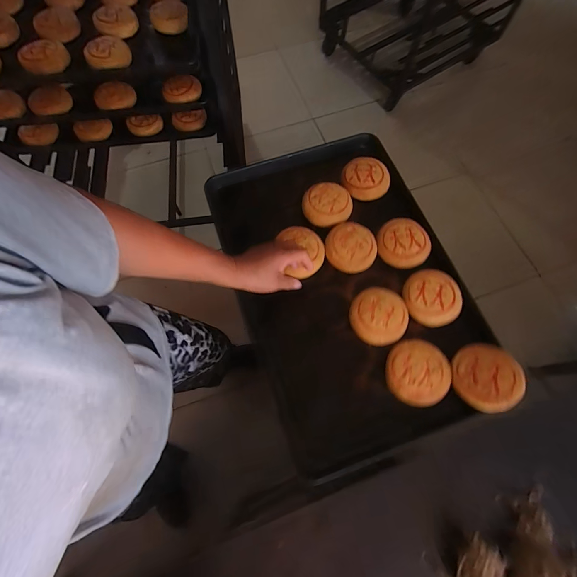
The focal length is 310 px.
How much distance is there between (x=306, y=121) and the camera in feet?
5.639

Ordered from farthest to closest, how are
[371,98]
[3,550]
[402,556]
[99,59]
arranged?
1. [371,98]
2. [99,59]
3. [402,556]
4. [3,550]

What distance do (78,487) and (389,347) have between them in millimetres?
467

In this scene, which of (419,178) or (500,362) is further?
(419,178)

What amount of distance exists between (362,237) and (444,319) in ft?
0.685

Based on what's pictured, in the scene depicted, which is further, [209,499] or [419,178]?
[419,178]

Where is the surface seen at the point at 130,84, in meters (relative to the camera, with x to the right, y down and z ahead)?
(-0.404, -0.521, 0.786)

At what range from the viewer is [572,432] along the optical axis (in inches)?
20.79

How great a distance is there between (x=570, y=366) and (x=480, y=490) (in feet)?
2.941

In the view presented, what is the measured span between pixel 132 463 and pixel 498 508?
550mm

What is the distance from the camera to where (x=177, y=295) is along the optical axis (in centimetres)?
136.2

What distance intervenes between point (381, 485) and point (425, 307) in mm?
302

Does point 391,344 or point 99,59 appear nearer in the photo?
point 391,344

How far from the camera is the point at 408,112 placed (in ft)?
5.492

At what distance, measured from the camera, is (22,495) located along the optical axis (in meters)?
0.196

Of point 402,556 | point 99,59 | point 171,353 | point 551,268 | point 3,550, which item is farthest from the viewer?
point 551,268

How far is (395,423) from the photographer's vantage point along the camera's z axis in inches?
19.47

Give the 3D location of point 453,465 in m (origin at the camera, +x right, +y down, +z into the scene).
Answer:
(0.274, 0.294, 0.512)

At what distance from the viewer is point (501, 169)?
1.601 metres

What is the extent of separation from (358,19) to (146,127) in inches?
79.73

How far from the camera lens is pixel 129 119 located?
0.871 meters

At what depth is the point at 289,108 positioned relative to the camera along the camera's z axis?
5.743 ft

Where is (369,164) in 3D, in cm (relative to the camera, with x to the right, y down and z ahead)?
(17.1, -26.1, 64.8)
